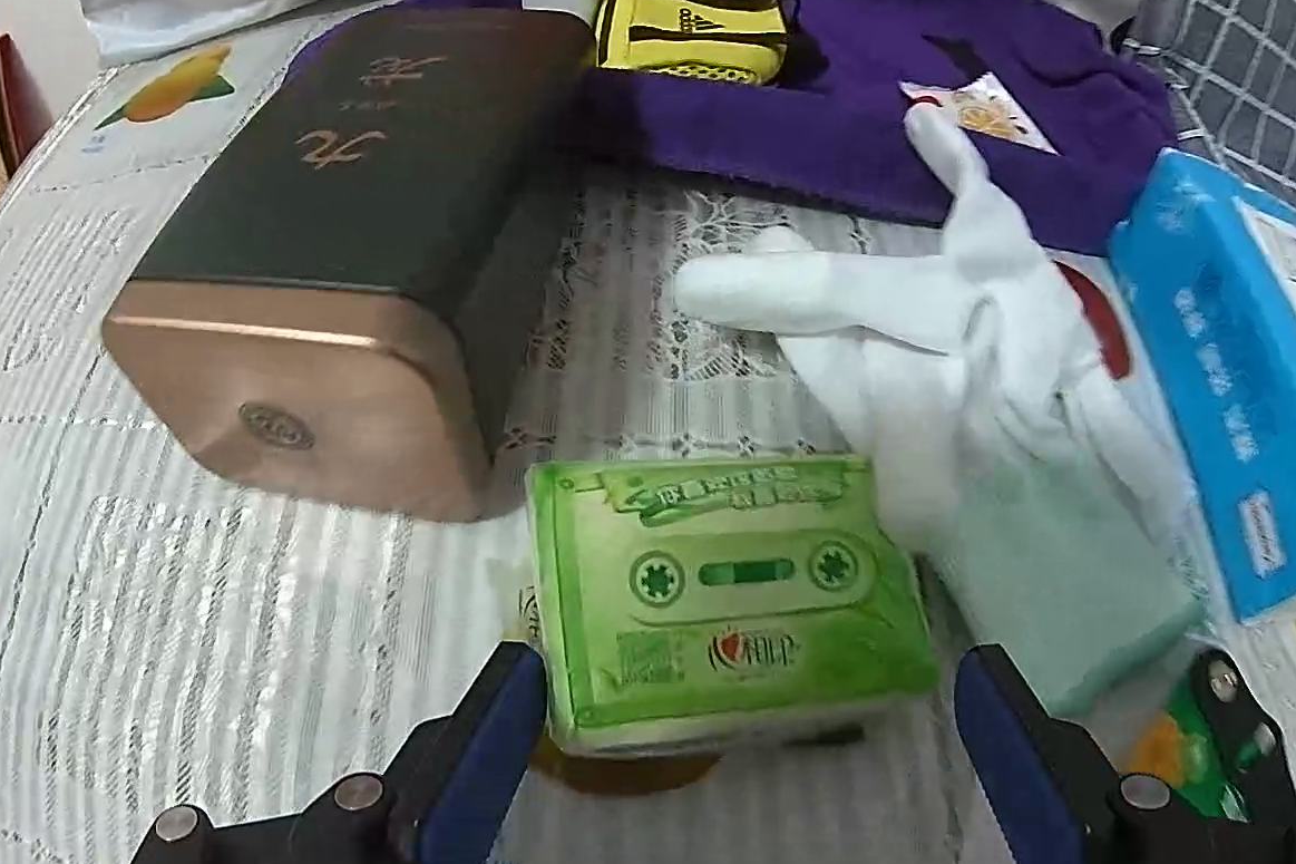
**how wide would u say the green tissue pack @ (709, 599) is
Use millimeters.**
71mm

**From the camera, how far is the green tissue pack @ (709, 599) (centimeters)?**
11.8cm

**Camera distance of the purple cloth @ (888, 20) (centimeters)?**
30.5cm

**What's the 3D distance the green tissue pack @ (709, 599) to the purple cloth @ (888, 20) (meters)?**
0.336m

